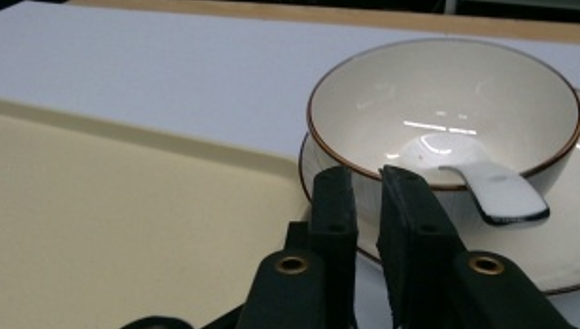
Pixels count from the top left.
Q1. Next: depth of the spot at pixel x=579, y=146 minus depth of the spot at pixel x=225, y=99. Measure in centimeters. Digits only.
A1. -12.4

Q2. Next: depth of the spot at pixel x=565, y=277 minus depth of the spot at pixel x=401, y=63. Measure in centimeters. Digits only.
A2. -5.7

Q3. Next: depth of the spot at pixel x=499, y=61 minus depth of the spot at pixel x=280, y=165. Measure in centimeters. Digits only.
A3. -5.7

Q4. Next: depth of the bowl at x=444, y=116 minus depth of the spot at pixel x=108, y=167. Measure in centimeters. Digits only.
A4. -7.9

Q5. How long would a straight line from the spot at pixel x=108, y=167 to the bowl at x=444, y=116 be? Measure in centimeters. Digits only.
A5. 22.3

